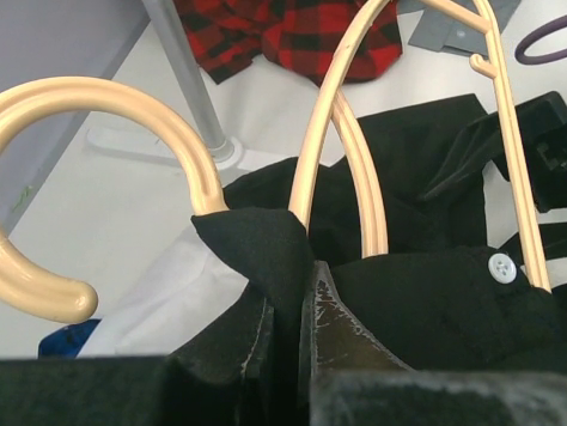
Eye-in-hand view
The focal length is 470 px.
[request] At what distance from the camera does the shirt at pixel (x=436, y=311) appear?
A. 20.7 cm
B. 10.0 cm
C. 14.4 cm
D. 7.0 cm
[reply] C
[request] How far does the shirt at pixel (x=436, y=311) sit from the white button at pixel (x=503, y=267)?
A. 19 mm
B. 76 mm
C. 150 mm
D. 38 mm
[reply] D
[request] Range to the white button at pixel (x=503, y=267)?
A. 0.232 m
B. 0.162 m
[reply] B
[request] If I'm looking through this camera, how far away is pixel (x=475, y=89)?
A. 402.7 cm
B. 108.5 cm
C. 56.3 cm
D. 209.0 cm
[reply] C
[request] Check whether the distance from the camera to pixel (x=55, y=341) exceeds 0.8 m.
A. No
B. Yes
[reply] A
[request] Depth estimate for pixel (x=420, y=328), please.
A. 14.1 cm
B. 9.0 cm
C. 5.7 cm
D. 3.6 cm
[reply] A
